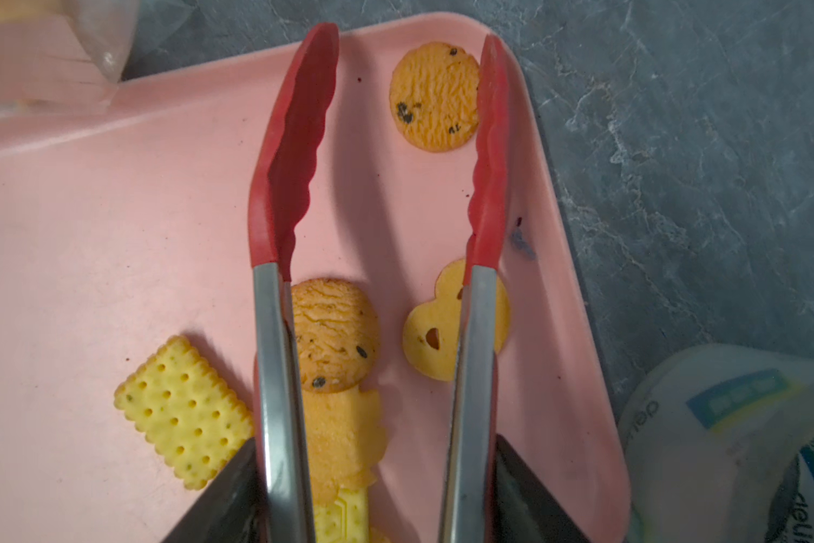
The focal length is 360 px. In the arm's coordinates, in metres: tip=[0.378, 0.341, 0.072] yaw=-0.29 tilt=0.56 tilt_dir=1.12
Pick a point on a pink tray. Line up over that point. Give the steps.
Pink tray: pixel (66, 228)
Going straight down, the gripper lands at: (368, 413)
Error right in the image ≈ -0.121 m
Error up in the image ≈ 0.065 m
Image right, in the arm's axes = (cos(yaw), sin(yaw)) = (cos(-0.29), sin(-0.29)) = (0.958, -0.286)
Image up, in the arm's axes = (-sin(yaw), cos(yaw)) = (0.286, 0.958)
Move = error right · image right + error up · image up = -0.121 · (0.958, -0.286) + 0.065 · (0.286, 0.958) = (-0.097, 0.097) m
Target = tip + move = (0.378, 0.341) + (-0.097, 0.097) = (0.281, 0.438) m
Distance to move = √((-0.097)² + 0.097²) = 0.137 m
Lined up before the move (within 0.02 m)? 0.137 ≥ 0.02, so no
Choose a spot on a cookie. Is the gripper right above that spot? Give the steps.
Cookie: pixel (434, 86)
Going straight down, the gripper lands at: (368, 413)
Error right in the image ≈ 0.027 m
Error up in the image ≈ 0.123 m
Image right, in the arm's axes = (cos(yaw), sin(yaw)) = (cos(-0.29), sin(-0.29)) = (0.958, -0.286)
Image up, in the arm's axes = (-sin(yaw), cos(yaw)) = (0.286, 0.958)
Move = error right · image right + error up · image up = 0.027 · (0.958, -0.286) + 0.123 · (0.286, 0.958) = (0.061, 0.110) m
Target = tip + move = (0.378, 0.341) + (0.061, 0.110) = (0.439, 0.451) m
Distance to move = √(0.061² + 0.110²) = 0.126 m
Lined up (within 0.02 m)? 0.126 ≥ 0.02, so no
